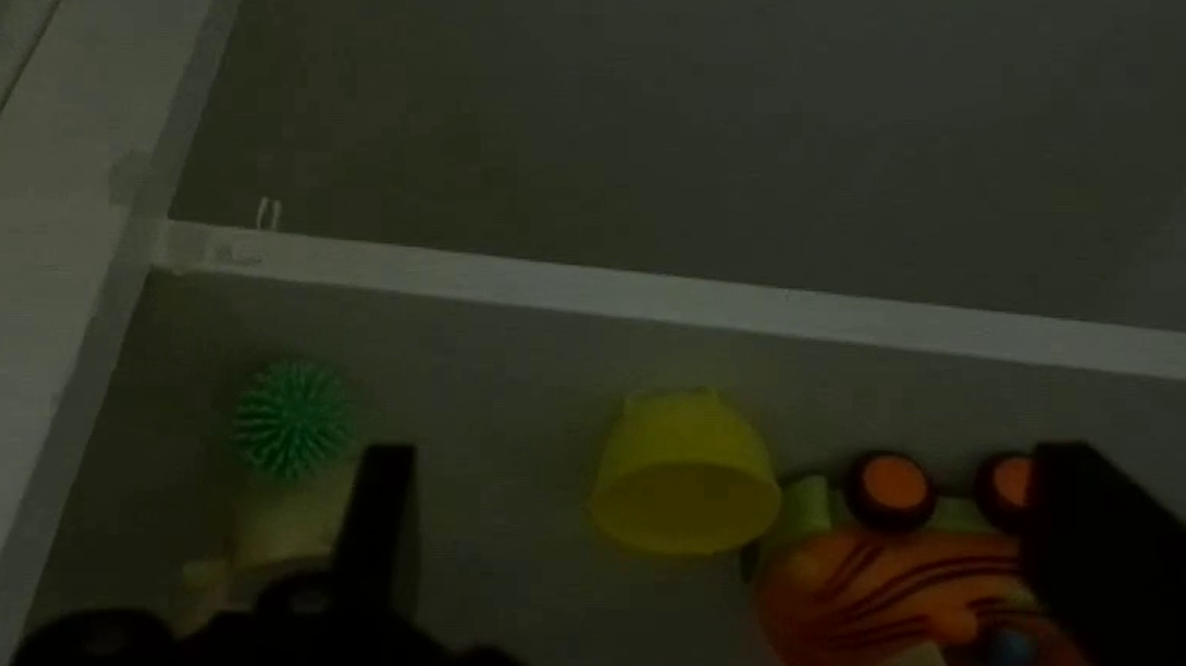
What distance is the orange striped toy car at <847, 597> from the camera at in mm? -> 367 mm
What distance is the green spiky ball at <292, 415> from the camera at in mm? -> 349 mm
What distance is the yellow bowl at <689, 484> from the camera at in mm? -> 348 mm
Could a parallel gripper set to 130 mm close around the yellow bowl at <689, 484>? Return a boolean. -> true
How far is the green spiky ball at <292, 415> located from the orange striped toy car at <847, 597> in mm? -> 186 mm
